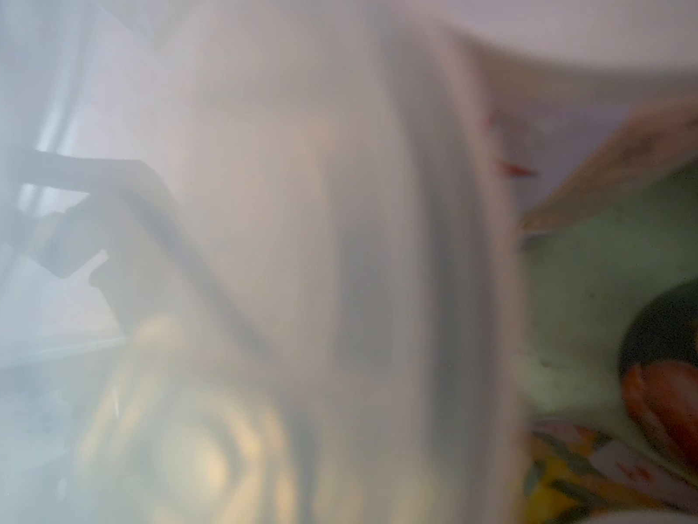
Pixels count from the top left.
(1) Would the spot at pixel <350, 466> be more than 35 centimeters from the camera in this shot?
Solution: No
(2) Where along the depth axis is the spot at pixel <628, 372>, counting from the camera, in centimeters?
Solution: ~11.8 centimeters
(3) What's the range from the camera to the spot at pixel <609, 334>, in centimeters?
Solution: ~12.4 centimeters
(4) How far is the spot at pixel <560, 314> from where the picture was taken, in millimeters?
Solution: ~129 millimeters
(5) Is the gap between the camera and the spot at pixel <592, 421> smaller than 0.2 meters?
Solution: Yes
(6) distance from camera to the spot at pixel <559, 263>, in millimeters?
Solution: ~131 millimeters
